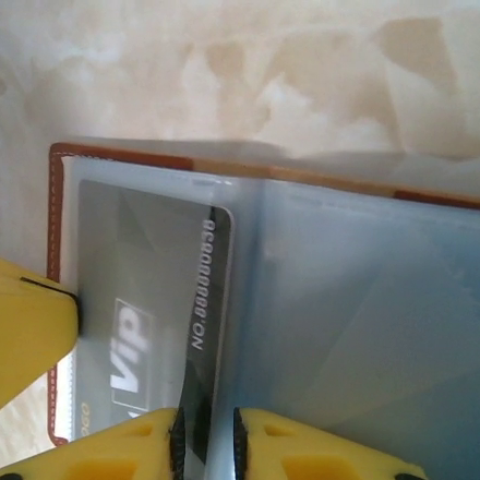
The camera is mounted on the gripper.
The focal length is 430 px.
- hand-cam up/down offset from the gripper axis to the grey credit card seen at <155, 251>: 3.1 cm up.
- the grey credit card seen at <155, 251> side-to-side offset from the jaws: 1.3 cm to the left.
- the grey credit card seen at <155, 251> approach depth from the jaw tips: 2.5 cm.
